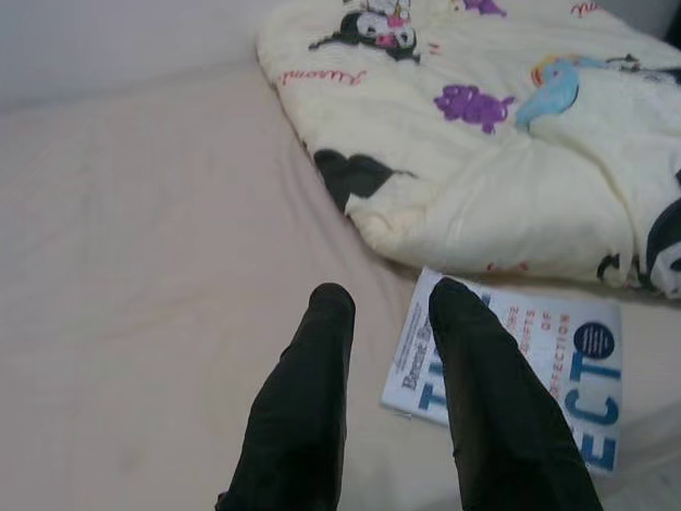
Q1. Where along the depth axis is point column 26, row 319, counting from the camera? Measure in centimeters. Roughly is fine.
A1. 52

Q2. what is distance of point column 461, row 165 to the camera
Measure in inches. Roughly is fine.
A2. 22

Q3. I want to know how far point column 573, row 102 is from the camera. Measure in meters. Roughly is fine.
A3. 0.49

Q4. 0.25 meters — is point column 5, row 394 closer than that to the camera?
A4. no

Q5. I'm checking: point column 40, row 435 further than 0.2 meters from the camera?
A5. yes

